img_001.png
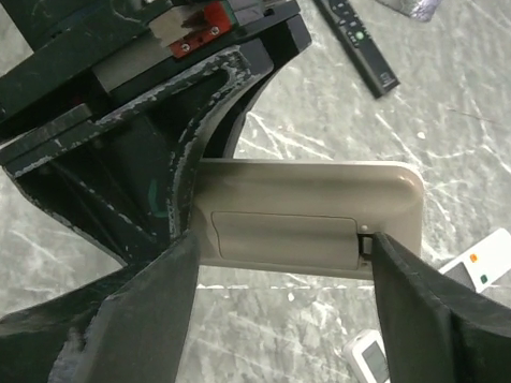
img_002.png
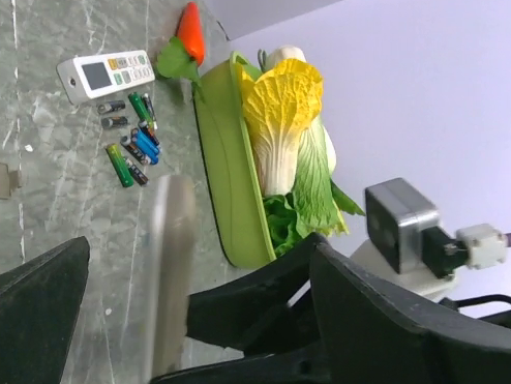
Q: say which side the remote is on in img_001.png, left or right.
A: right
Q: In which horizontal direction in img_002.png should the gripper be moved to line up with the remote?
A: left
